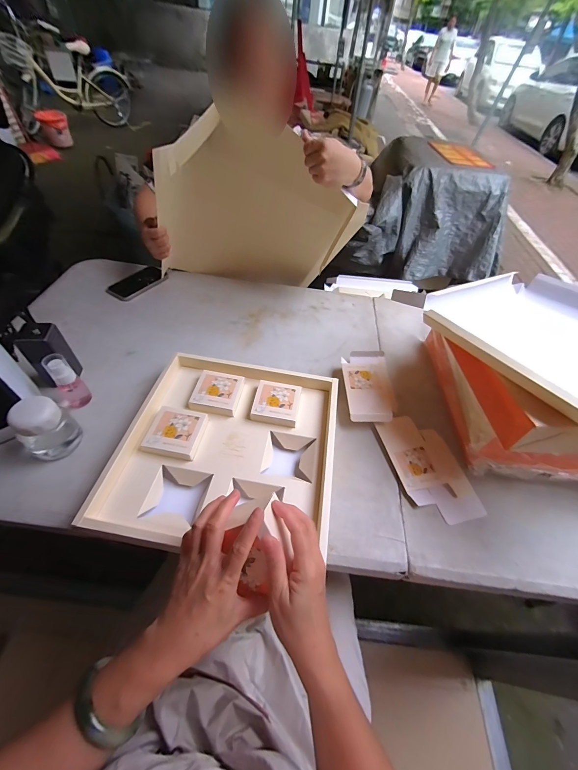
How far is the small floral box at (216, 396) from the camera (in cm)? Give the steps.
Endpoints: (193, 389), (239, 398)
Physical span ~ 9.1 cm
Apparent span = sqrt((239 - 193)**2 + (398 - 389)**2) = 47 px
Focal length ~ 300 px
Depth = focal length * physical span / apparent span = 300 * 9.1 / 47 = 58.1 cm
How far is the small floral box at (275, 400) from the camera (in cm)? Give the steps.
Endpoints: (253, 400), (297, 408)
Physical span ~ 8.8 cm
Apparent span = sqrt((297 - 253)**2 + (408 - 400)**2) = 45 px
Depth = focal length * physical span / apparent span = 300 * 8.8 / 45 = 58.7 cm
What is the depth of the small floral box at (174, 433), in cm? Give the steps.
Endpoints: (149, 428), (201, 440)
Physical span ~ 9.3 cm
Apparent span = sqrt((201 - 149)**2 + (440 - 428)**2) = 53 px
Depth = focal length * physical span / apparent span = 300 * 9.3 / 53 = 52.6 cm
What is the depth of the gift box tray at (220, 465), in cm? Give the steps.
Endpoints: (72, 520), (329, 520)
Physical span ~ 46.5 cm
Apparent span = 329 - 72 = 257 px
Depth = focal length * physical span / apparent span = 300 * 46.5 / 257 = 54.3 cm
